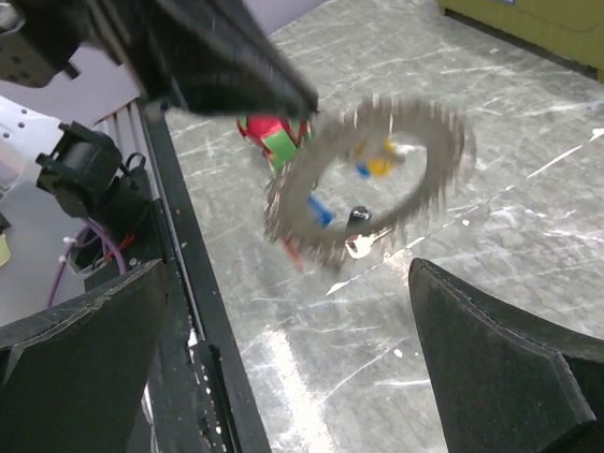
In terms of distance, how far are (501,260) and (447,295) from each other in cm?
29.9

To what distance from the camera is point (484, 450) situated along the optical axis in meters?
0.091

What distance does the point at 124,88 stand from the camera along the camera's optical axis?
744 millimetres

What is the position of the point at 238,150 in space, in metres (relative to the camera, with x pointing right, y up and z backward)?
(-0.089, 0.106, -0.587)

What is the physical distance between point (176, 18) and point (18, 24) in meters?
0.155

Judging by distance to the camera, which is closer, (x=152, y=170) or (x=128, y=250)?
(x=128, y=250)

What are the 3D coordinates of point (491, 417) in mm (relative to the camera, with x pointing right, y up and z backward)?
(39, -39, -87)

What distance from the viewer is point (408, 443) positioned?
325 mm

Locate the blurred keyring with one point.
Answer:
[435, 137]

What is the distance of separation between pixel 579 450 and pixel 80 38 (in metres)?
0.338

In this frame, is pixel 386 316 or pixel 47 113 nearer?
pixel 386 316

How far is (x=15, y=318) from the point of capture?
1.817 ft

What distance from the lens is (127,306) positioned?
116 millimetres

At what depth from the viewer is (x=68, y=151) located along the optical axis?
1.509 feet

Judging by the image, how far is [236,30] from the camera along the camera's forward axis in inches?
8.22

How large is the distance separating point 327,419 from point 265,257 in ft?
0.596

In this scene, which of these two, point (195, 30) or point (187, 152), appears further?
point (187, 152)

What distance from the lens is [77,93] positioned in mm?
717
